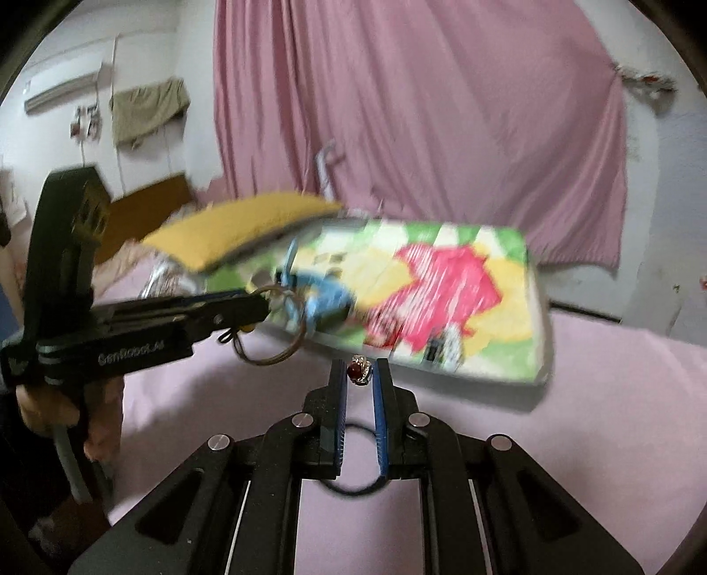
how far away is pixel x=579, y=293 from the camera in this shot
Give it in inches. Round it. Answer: 41 inches.
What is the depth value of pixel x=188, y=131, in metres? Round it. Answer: 1.82 metres.
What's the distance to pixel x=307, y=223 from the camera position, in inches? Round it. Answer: 34 inches.
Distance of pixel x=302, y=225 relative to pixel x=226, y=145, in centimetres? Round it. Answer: 141 centimetres.
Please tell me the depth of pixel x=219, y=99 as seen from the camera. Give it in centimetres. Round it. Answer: 137 centimetres.
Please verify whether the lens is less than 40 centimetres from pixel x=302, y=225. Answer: No.
